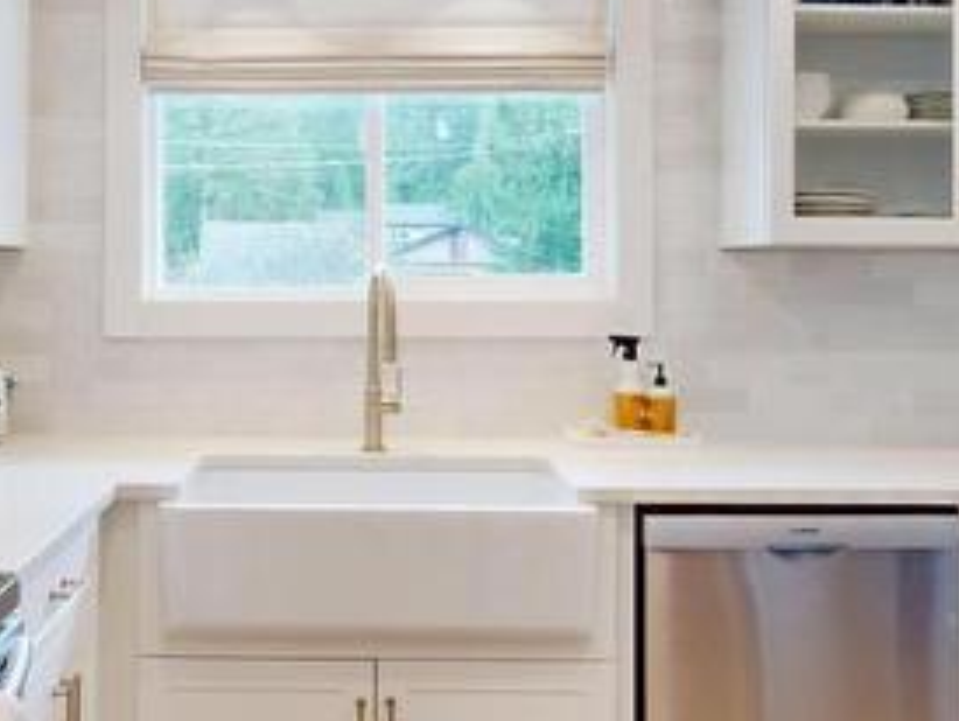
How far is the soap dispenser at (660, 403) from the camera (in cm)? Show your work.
Endpoints: (659, 361), (661, 435)
True size ≈ 17.0 cm
Size in pixels = √((661 - 659)² + (435 - 361)²) = 74 px
Focal length ≈ 1190 px
Distance = focal length × true size / size in pixels = 1190 × 17.0 / 74 = 273.4 cm
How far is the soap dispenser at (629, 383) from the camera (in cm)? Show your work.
Endpoints: (627, 334), (626, 432)
True size ≈ 22.7 cm
Size in pixels = √((627 - 626)² + (432 - 334)²) = 98 px
Distance = focal length × true size / size in pixels = 1190 × 22.7 / 98 = 275.6 cm
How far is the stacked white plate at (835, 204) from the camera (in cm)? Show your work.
Endpoints: (793, 202), (877, 203)
True size ≈ 18.0 cm
Size in pixels = √((877 - 793)² + (203 - 202)²) = 84 px
Distance = focal length × true size / size in pixels = 1190 × 18.0 / 84 = 255.0 cm
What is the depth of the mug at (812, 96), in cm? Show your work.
Endpoints: (814, 71), (814, 122)
True size ≈ 11.2 cm
Size in pixels = 122 - 71 = 51 px
Distance = focal length × true size / size in pixels = 1190 × 11.2 / 51 = 261.3 cm
